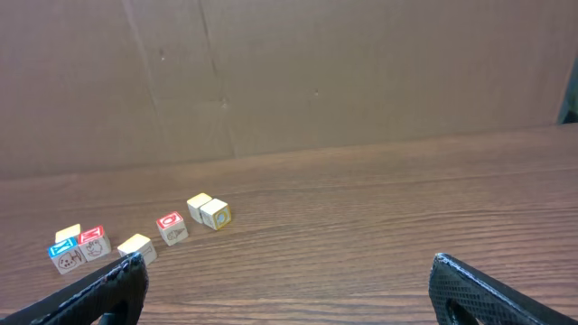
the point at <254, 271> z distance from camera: 34 centimetres.
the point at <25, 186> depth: 67 centimetres.
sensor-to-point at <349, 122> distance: 61 centimetres.
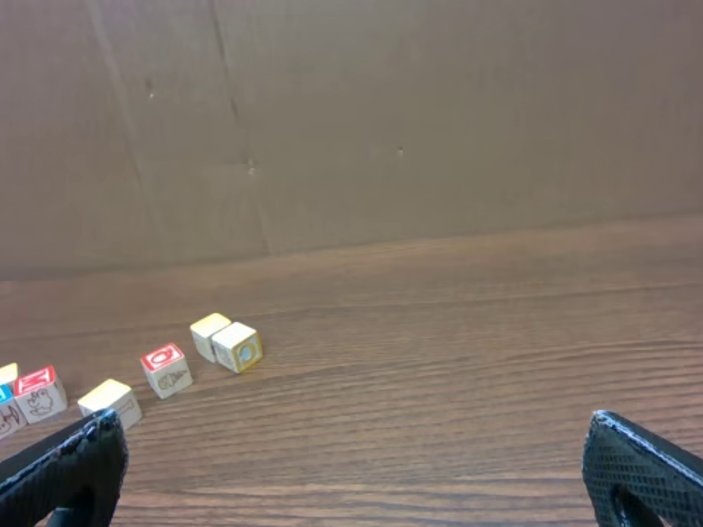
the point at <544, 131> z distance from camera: 57 centimetres.
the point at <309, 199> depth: 62 centimetres.
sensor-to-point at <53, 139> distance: 61 centimetres.
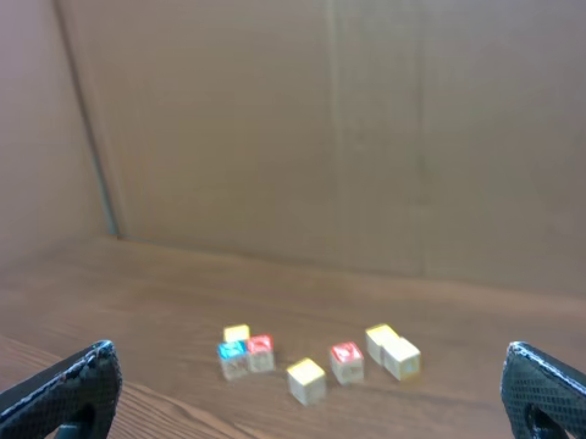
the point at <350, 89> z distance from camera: 64 centimetres.
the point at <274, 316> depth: 61 centimetres.
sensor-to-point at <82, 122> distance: 105 centimetres.
